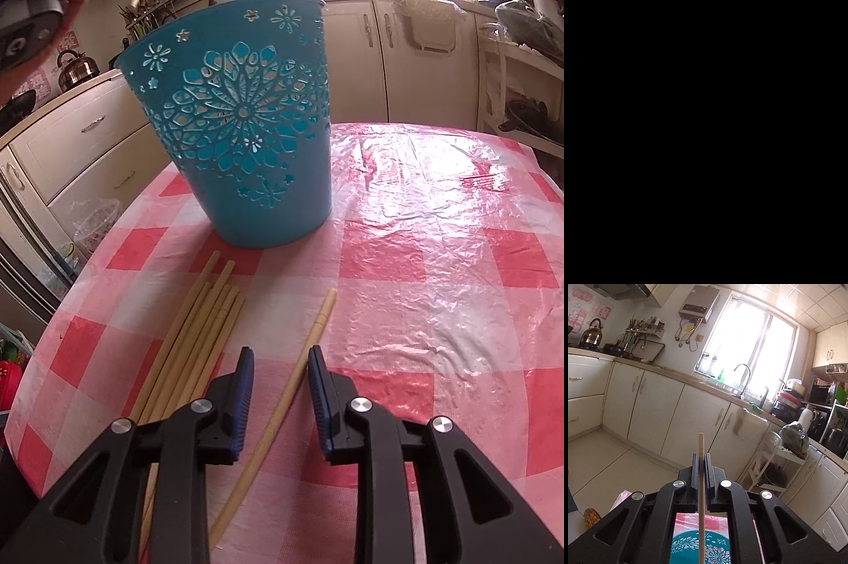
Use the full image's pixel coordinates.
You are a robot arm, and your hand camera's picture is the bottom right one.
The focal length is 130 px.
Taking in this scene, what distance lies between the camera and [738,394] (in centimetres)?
144.5

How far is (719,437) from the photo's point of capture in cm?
104.5

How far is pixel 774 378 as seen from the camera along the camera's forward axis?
58.67 inches

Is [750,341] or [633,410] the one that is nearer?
[633,410]

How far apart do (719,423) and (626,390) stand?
0.848m

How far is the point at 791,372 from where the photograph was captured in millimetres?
1394

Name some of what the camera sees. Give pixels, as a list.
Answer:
- teal basket (685, 554)

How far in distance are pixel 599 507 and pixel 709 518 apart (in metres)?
0.668

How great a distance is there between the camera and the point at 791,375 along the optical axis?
1.405 metres

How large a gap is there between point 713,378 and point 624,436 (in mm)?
1157

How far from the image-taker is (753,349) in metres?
1.425

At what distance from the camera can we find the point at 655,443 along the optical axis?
1093 millimetres

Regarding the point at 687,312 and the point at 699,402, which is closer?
the point at 699,402

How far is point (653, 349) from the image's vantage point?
1.300 m

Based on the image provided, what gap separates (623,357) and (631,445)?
0.966m

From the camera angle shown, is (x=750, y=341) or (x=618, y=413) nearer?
(x=618, y=413)

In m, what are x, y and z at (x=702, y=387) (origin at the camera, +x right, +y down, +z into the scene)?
(-0.037, -0.274, 0.964)

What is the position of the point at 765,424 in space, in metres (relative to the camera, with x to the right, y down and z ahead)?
(0.400, 0.004, 0.864)
